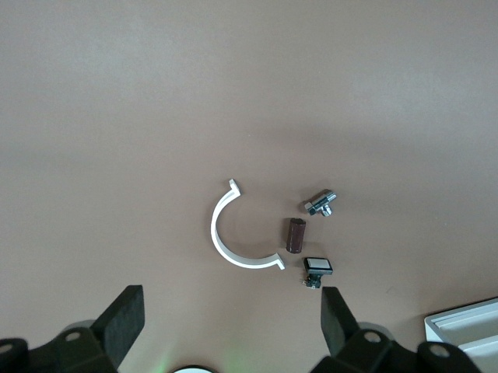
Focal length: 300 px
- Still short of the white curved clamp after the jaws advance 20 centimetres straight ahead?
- Yes
